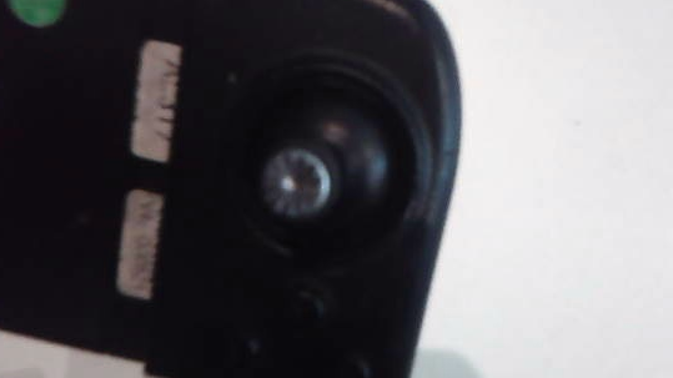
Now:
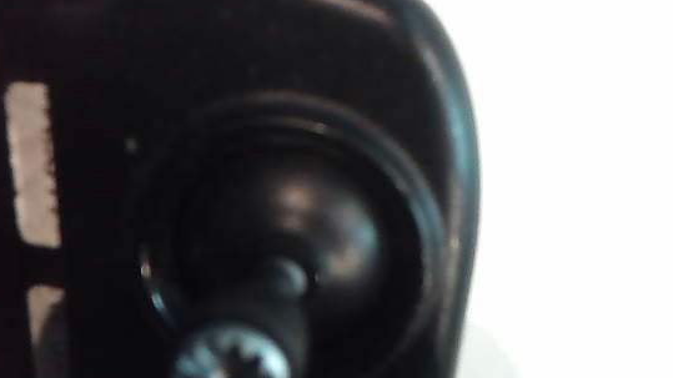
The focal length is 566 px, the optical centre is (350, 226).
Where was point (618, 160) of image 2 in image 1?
[579, 138]
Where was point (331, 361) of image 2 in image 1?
[349, 240]
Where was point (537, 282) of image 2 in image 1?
[512, 233]
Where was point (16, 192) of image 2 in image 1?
[136, 117]
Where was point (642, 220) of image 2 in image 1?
[596, 187]
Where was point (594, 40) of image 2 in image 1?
[564, 43]
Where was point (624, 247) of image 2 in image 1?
[582, 209]
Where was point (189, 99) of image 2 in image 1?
[271, 51]
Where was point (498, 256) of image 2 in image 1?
[482, 210]
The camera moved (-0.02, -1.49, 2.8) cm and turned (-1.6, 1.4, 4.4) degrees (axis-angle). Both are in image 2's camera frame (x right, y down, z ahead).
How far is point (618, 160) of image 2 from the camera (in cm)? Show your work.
In image 1: (579, 138)
Lens distortion: small
With the camera's turn undone = (579, 138) rotated by (1.6, -1.4, -4.4) degrees = (556, 106)
Parallax in x = 556 − 618 = -62 px
Pixels from centre = 556 − 350 = 206 px
Depth = (focal length × move right − pixels from centre × move ahead) / parallax = (566 × (-0.02) − 206 × 2.8) / (-62) = (-11.32 − 576.8) / (-62) = -588.12 / (-62) = 9.5 cm
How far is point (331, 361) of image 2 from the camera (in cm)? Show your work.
In image 1: (349, 240)
Lens distortion: small
With the camera's turn undone = (349, 240) rotated by (1.6, -1.4, -4.4) degrees = (336, 225)
Parallax in y = 225 − 361 = -136 px
Pixels from centre = 225 − 226 = -1 px
Depth = (focal length × move down − pixels from centre × move ahead) / parallax = (566 × (-1.49) − (-1) × 2.8) / (-136) = (-843.34 − (-2.8)) / (-136) = -840.54 / (-136) = 6.2 cm
